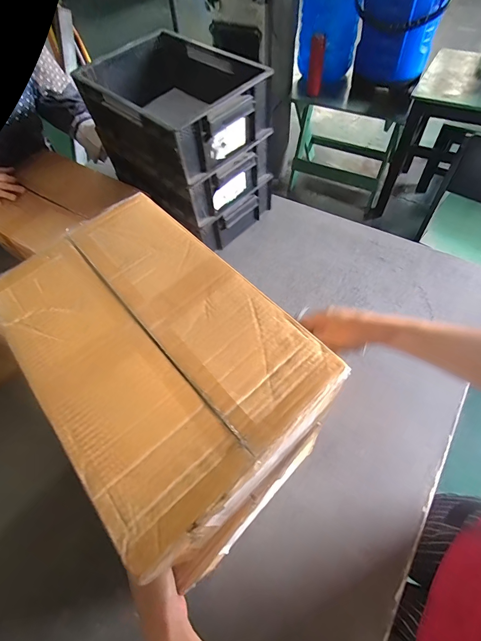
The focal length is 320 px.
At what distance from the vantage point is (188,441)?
303mm

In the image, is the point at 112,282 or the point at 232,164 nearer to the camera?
the point at 112,282

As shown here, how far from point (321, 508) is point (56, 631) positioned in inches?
16.42

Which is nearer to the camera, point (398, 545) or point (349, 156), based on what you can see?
point (398, 545)

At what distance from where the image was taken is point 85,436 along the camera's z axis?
0.311 m

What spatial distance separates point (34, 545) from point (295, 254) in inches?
29.50

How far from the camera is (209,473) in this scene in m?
0.284

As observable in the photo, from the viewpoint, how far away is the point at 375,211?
1971mm

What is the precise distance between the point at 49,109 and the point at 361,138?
2.292 meters

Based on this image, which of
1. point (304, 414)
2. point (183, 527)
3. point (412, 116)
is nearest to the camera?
point (183, 527)

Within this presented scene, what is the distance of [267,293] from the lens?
75.1cm

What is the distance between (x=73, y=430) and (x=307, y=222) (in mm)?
726

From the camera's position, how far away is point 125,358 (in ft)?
1.171

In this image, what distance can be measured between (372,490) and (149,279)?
1.578ft

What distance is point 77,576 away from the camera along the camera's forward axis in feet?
1.657

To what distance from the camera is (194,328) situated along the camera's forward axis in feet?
1.198

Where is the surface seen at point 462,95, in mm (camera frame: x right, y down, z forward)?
(901, -910, 1308)

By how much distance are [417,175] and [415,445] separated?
6.588 feet

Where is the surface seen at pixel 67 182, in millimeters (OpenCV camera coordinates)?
(-415, -332, 774)

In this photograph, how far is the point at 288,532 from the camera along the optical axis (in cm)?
50.9

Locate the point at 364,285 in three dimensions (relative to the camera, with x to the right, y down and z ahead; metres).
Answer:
(0.279, -0.078, 0.725)

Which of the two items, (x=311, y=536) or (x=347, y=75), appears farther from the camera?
(x=347, y=75)

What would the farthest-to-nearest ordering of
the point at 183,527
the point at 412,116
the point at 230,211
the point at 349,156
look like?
the point at 349,156 → the point at 412,116 → the point at 230,211 → the point at 183,527
